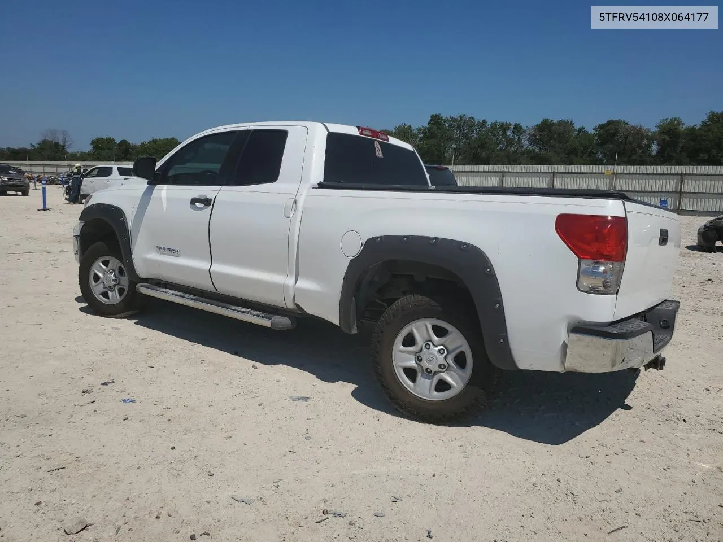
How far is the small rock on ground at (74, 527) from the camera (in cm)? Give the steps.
Endpoints: (63, 530), (87, 521)
Actual size ≈ 11.7 cm
Apparent size = √((87 − 63)² + (530 − 521)²) = 26 px
Focal length ≈ 560 px
Distance from the camera = focal length × actual size ÷ apparent size = 560 × 11.7 ÷ 26 = 252.0 cm
